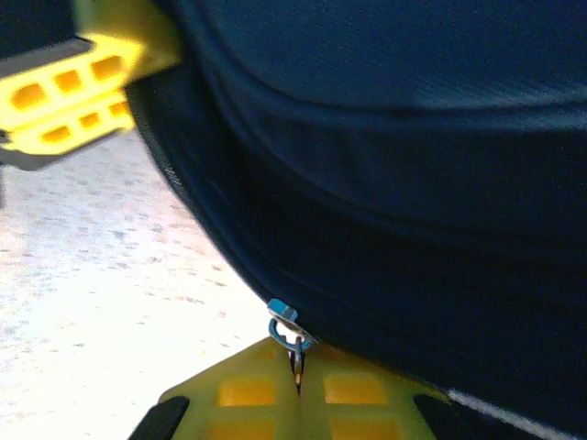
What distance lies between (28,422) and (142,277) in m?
0.15

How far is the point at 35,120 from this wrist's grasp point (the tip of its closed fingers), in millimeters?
103

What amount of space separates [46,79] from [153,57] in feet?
0.11

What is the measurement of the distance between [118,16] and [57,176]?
0.461ft

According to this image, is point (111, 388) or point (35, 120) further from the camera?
point (111, 388)

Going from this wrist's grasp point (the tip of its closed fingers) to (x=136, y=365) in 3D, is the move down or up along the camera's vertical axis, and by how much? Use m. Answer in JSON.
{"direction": "down", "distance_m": 0.042}

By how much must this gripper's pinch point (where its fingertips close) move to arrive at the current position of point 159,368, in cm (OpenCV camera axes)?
(-7.3, 4.1, 9.4)

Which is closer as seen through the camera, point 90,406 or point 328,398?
point 328,398

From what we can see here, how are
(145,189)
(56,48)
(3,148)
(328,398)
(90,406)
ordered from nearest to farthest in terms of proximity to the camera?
(328,398) → (56,48) → (3,148) → (145,189) → (90,406)

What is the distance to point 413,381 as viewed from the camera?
2.65 inches

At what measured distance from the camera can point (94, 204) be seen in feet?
0.65

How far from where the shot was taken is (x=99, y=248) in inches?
7.78

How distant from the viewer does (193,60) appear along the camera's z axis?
5.01 inches

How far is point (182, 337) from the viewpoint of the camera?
17.9 centimetres

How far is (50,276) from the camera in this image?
0.708ft

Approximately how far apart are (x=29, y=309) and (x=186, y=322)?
12.5 cm

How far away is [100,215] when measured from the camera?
7.71 inches

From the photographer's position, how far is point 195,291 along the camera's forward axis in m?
0.17

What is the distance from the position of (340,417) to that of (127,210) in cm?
16.5

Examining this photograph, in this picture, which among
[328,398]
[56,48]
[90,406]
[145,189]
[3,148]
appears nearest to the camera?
[328,398]

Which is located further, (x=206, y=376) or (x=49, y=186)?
(x=49, y=186)

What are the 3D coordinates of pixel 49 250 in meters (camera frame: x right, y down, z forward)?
(-0.148, 0.016, 0.214)

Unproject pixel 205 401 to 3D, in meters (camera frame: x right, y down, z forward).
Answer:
(-0.015, 0.031, 0.062)

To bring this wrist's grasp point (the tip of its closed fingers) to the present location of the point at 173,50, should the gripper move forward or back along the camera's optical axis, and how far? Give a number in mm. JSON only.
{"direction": "forward", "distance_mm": 29}

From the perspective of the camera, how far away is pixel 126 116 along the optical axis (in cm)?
13.2

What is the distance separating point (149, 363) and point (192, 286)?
0.05m

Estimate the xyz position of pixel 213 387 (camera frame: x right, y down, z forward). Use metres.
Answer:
(-0.015, 0.030, 0.066)
